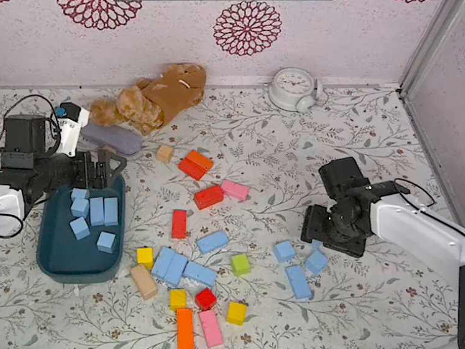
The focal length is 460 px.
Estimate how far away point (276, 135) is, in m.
1.145
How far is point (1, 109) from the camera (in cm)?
119.9
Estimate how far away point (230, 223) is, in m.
0.984
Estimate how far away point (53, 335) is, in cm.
84.1
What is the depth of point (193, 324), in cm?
85.2
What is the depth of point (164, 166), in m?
1.081
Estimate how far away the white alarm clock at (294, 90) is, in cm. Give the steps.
Real span ≈ 14.0 cm
Opposite edges: (276, 71), (312, 108)
Apparent span = √((312 − 276)² + (108 − 71)²) = 52 px
Distance = focal length × real span ÷ apparent span = 460 × 14.0 ÷ 52 = 123.8 cm
